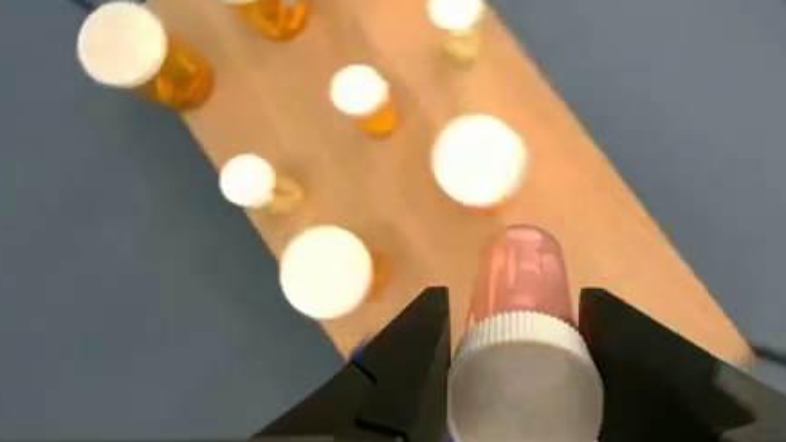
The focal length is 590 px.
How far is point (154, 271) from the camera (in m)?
0.408
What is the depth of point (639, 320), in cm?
9.2
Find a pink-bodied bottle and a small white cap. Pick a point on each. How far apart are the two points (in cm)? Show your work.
Pink-bodied bottle: at (523, 419), depth ≈ 8.9 cm
Small white cap: at (123, 44), depth ≈ 30.9 cm
Gap in the image plane ≈ 23.0 cm
Depth gap = 30.9 - 8.9 = 22.0 cm
Distance = √(gap in the image plane² + depth gap²) = √(23.0² + 22.0²) = 31.8 cm
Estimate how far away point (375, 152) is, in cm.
36.6
